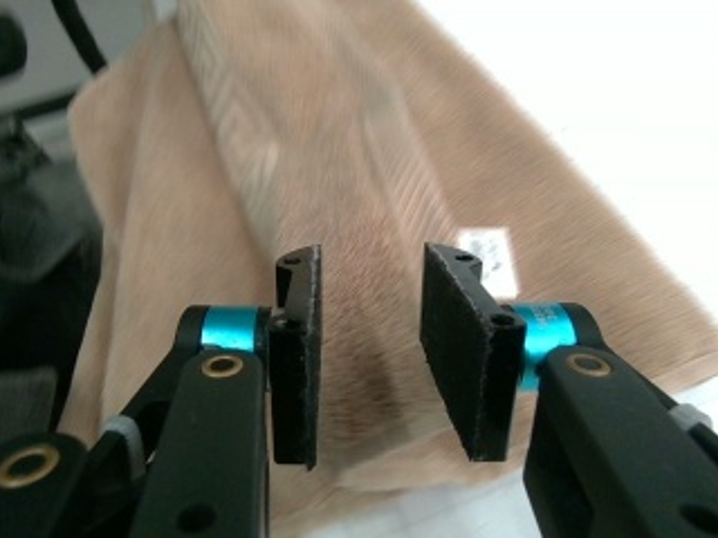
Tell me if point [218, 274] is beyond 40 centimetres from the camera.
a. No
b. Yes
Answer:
a. No
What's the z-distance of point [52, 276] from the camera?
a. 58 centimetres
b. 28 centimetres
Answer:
b. 28 centimetres
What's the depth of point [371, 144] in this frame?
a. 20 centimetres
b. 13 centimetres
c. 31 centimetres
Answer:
a. 20 centimetres
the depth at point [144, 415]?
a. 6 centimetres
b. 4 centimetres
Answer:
a. 6 centimetres
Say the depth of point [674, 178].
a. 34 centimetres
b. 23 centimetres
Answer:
b. 23 centimetres
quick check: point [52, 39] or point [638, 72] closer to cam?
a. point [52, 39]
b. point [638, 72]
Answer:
b. point [638, 72]
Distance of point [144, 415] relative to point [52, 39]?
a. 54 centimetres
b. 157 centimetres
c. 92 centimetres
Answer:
b. 157 centimetres
